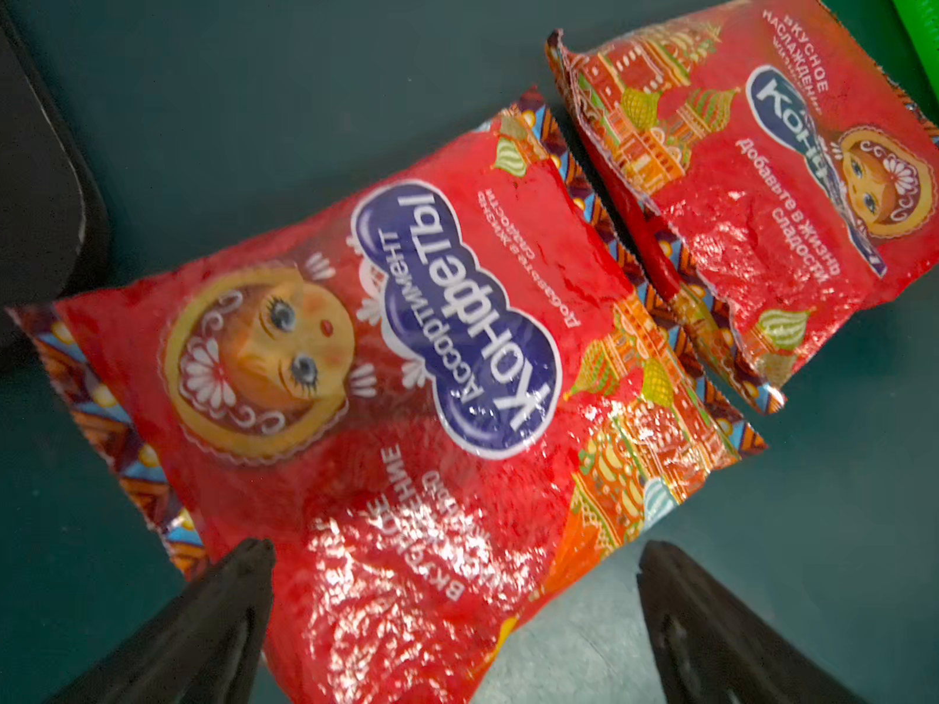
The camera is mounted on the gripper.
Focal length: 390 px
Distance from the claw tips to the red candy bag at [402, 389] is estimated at 0.07 meters.
